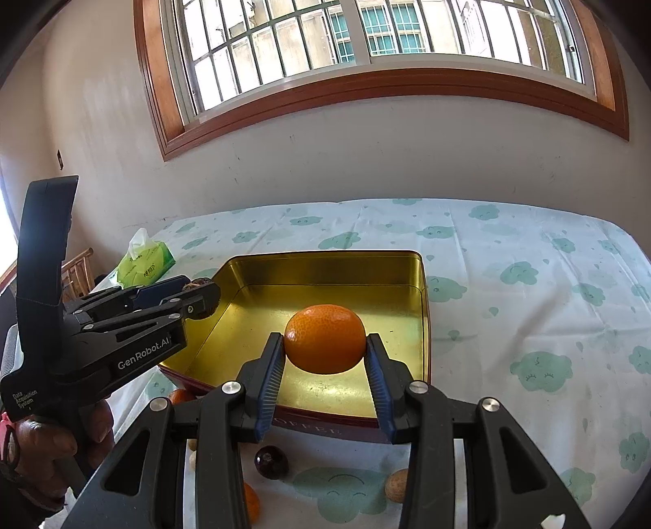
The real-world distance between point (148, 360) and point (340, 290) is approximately 22.9 centimetres.
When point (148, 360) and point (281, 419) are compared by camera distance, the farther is point (281, 419).
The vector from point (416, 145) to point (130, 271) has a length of 66.9 centimetres.
